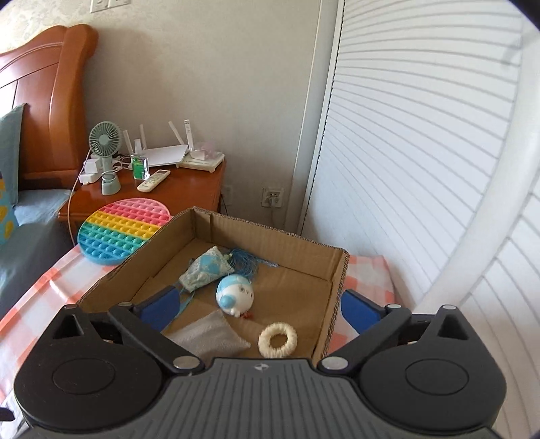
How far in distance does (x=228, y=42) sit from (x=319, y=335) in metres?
0.88

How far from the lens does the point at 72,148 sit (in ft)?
2.07

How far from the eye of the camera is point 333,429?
3.6 cm

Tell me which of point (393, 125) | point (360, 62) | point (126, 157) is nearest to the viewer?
point (393, 125)

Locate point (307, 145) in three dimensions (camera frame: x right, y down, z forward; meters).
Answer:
(0.173, -0.326, 0.902)

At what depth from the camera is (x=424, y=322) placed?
0.07m

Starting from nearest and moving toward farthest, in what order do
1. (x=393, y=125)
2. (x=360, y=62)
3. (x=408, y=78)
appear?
1. (x=408, y=78)
2. (x=393, y=125)
3. (x=360, y=62)

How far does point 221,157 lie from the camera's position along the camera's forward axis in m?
0.83

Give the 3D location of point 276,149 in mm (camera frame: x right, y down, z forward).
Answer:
(55, -315, 929)

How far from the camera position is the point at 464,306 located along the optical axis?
7.81 inches

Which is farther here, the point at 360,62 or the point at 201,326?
the point at 360,62

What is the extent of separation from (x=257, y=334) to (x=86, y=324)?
0.24m

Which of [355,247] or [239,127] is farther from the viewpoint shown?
[239,127]

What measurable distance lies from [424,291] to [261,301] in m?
0.25

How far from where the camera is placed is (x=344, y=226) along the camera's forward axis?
64.3cm

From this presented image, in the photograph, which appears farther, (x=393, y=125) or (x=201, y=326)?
(x=393, y=125)

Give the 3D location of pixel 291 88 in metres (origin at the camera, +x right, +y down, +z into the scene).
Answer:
(0.104, -0.507, 0.786)

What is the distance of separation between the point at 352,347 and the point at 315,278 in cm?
31.7

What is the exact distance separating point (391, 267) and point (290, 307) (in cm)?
22.2

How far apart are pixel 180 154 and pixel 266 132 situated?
32.4 cm

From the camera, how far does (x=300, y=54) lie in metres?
0.71

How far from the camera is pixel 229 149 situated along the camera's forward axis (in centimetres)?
91.6

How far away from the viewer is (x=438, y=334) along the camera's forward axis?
0.06m
